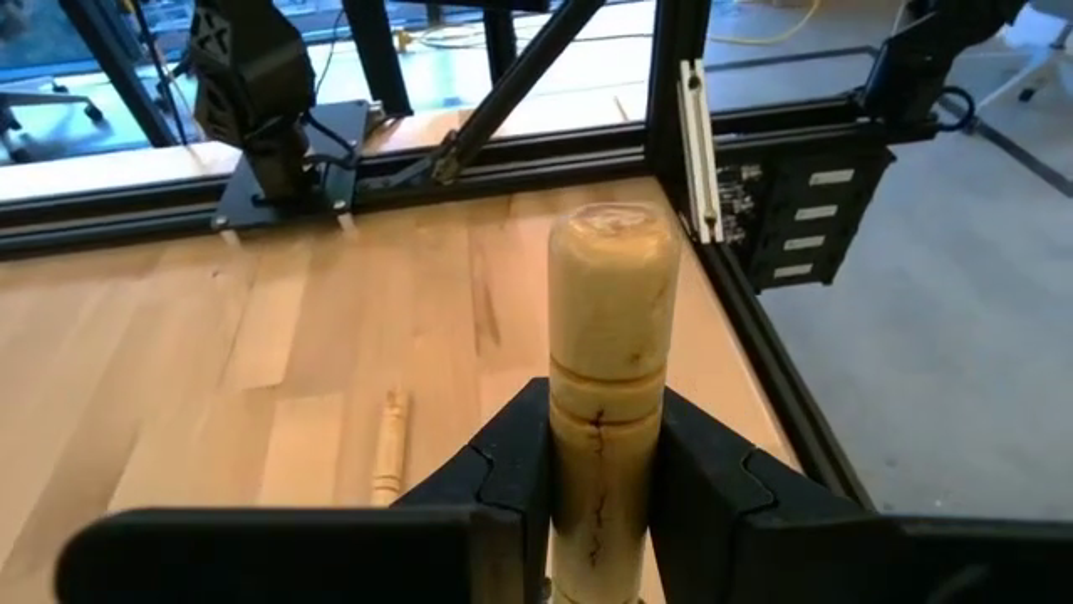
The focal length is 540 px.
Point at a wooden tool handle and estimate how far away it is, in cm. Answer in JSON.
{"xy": [612, 245], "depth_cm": 6.5}
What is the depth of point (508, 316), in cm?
42.3
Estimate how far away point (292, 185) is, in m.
0.493
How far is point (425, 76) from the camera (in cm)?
258.8
